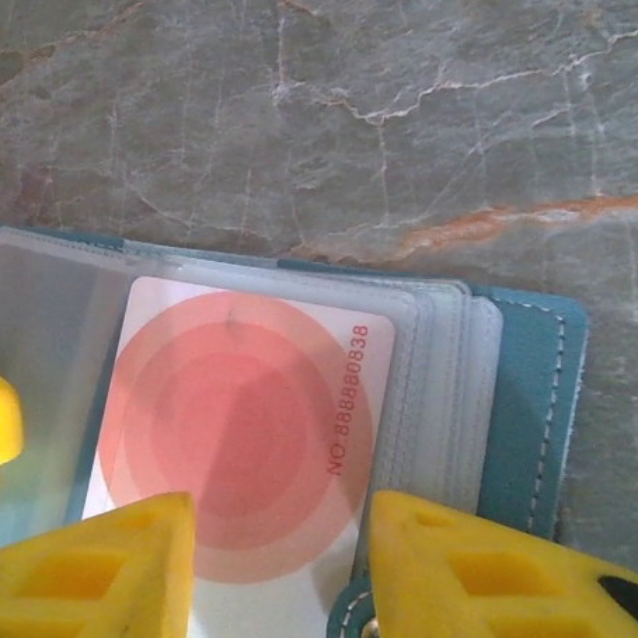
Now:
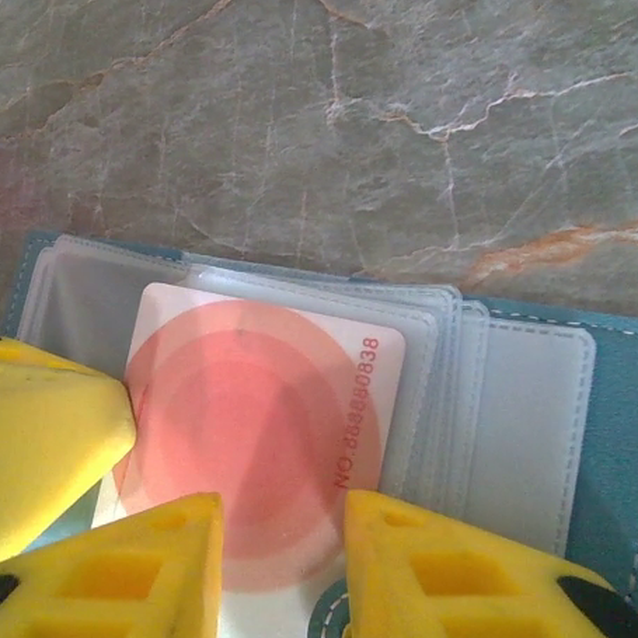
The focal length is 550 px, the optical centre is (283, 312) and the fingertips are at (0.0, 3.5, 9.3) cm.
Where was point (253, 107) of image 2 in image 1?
[202, 86]
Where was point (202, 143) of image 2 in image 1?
[153, 119]
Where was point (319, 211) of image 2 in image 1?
[262, 187]
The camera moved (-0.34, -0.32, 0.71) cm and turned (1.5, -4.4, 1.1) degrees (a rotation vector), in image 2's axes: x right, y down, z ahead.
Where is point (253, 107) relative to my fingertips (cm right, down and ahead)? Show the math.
Same point in image 1: (202, 86)
Lens distortion: small
Corrected for the turn = (202, 86) rotated by (-1.5, 4.4, -1.1) degrees = (241, 106)
Parallax in x = 241 - 253 = -12 px
Pixels from centre = 241 - 283 = -42 px
Depth = (focal length · move right - pixels from centre · move ahead) / parallax = (550 · (-0.34) - (-42) · 0.71) / (-12) = (-187 - (-29.82)) / (-12) = -157.18 / (-12) = 13.1 cm
Right of the camera = (x - centre x) · depth / focal length = (253 - 283) · 13.1 / 550 = -0.7 cm
Down from the camera = (y - centre y) · depth / focal length = (107 - 312) · 13.1 / 550 = -4.9 cm
From the fingertips = (right, down, depth) - fingertips = (-0.7, -4.9, 13.1) - (0.0, 3.5, 9.3) = (-0.7, -8.4, 3.8) cm
Would closing now pinch that exact spot? no
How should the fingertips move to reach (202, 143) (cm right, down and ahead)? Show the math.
Same point in image 1: (153, 119)
Lens distortion: small
Corrected for the turn = (153, 119) rotated by (-1.5, 4.4, -1.1) degrees = (194, 140)
Parallax in x = 194 - 202 = -8 px, too small to triangulate
Estimated depth ≈ 14.1 cm
Right of the camera = (x - centre x) · depth / focal length = (202 - 283) · 14.1 / 550 = -2.1 cm
Down from the camera = (y - centre y) · depth / focal length = (143 - 312) · 14.1 / 550 = -4.3 cm
From the fingertips = (right, down, depth) - fingertips = (-2.1, -4.3, 14.1) - (0.0, 3.5, 9.3) = (-2.1, -7.8, 4.8) cm
Would closing now pinch that exact spot? no
